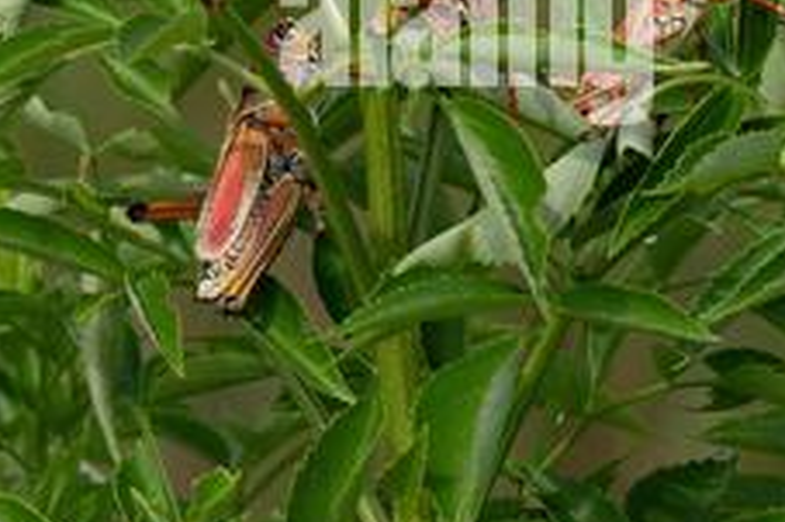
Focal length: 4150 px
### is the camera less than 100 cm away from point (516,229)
yes

